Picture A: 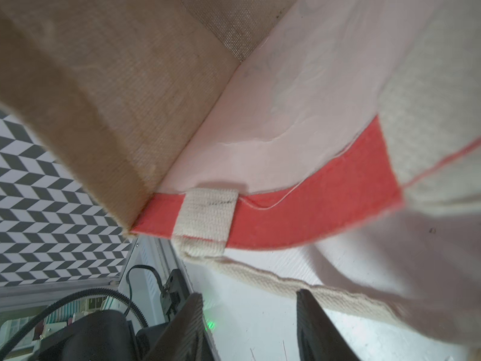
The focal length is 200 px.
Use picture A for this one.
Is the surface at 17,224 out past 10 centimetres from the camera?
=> yes
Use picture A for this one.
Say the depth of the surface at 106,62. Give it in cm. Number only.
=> 10.2
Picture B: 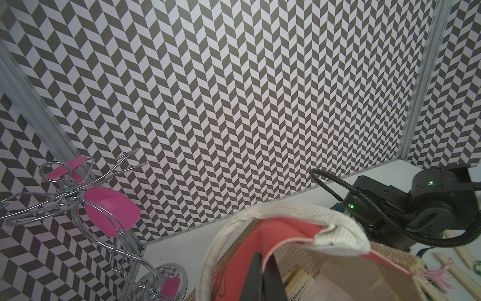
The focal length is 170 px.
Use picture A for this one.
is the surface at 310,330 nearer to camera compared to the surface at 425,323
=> yes
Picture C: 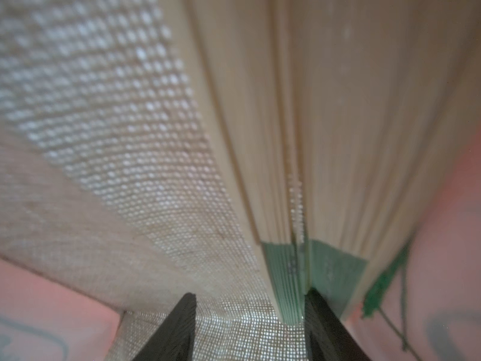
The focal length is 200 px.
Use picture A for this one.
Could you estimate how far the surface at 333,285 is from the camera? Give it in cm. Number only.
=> 15.6
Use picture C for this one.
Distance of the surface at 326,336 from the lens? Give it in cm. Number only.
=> 7.0
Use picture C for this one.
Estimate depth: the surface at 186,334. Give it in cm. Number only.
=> 7.7
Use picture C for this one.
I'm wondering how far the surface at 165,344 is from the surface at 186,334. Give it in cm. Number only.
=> 1.8
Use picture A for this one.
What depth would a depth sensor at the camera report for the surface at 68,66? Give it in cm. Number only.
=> 8.7
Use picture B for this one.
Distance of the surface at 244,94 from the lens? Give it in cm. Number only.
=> 49.9
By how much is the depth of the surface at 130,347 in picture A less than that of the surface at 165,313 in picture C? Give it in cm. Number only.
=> 12.1
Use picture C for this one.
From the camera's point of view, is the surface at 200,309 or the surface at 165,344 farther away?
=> surface at 200,309
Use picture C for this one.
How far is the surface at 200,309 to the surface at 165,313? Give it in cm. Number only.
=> 7.3
